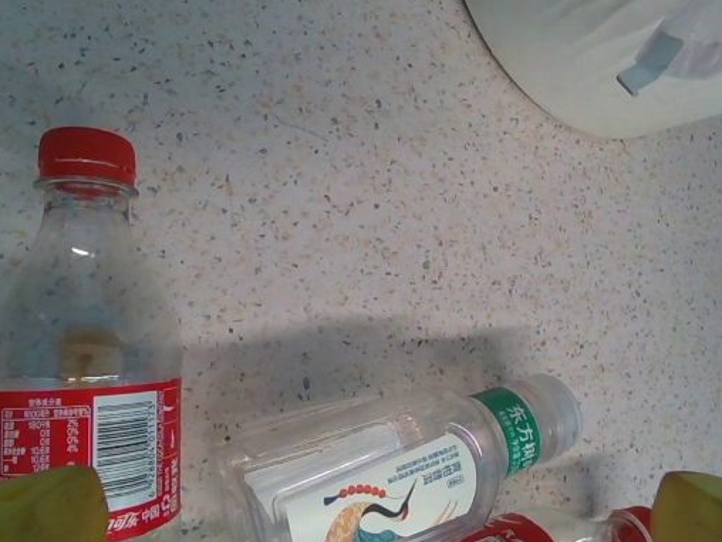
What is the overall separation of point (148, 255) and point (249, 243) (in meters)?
0.042

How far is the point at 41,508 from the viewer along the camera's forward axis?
7.6 cm

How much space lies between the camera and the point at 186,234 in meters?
0.234

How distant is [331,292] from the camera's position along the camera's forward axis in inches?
10.17

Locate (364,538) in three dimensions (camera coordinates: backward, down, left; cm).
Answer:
(-18.9, 9.4, -0.1)

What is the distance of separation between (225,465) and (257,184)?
0.396 feet

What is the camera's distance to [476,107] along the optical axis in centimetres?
30.5

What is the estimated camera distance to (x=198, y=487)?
0.225 meters

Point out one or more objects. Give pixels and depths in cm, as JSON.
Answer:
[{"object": "red-capped bottle", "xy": [83, 369], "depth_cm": 16.2}, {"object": "white-labelled bottle", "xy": [390, 494], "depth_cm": 19.5}]

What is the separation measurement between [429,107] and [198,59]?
0.117 metres

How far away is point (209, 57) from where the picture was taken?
247mm

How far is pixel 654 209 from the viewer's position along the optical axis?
35.6cm

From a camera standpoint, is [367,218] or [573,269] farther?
[573,269]

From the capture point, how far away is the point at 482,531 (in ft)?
0.788

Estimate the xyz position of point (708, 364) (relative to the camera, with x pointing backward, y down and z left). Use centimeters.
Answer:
(-36.4, 6.3, -23.4)

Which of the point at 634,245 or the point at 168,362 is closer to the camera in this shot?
the point at 168,362

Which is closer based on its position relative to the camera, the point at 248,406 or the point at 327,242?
the point at 248,406

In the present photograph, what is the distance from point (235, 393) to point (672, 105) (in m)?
0.246
